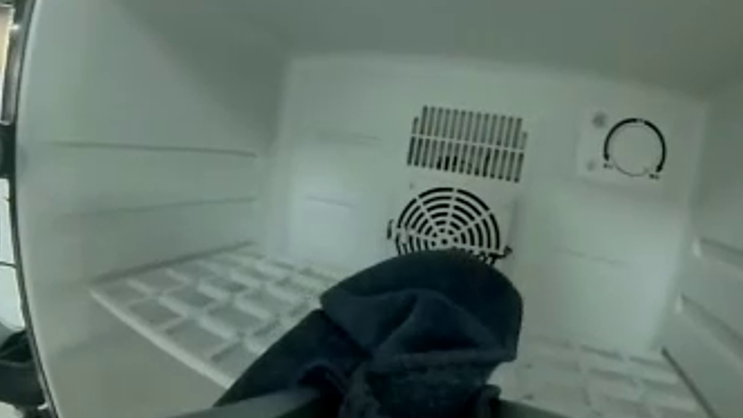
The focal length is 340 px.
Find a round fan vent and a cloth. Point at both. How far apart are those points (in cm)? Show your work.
Round fan vent: at (453, 231), depth ≈ 24.5 cm
Cloth: at (417, 374), depth ≈ 9.6 cm
Offset in the image plane ≈ 5.5 cm
Depth offset = 24.5 - 9.6 = 14.9 cm
Total distance = √(offset in the image plane² + depth offset²) = √(5.5² + 14.9²) = 15.9 cm
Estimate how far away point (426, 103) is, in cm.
25.3
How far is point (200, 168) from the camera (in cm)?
23.2
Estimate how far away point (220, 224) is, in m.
0.263
